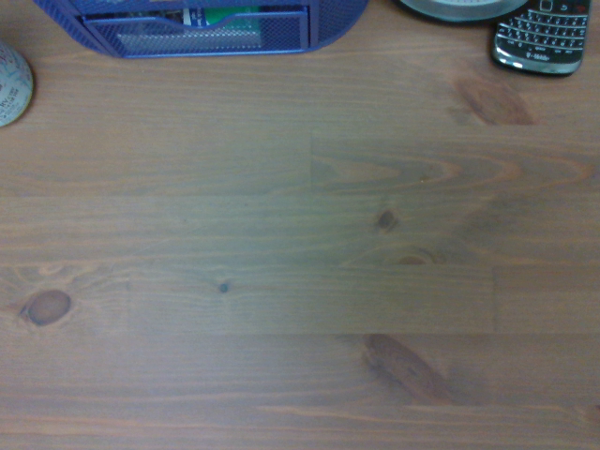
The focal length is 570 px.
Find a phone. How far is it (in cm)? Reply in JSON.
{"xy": [547, 37], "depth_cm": 36.8}
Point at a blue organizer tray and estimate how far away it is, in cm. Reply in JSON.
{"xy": [217, 28], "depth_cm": 35.2}
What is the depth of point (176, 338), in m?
0.369
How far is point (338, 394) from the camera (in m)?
0.365
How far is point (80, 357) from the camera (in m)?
0.369
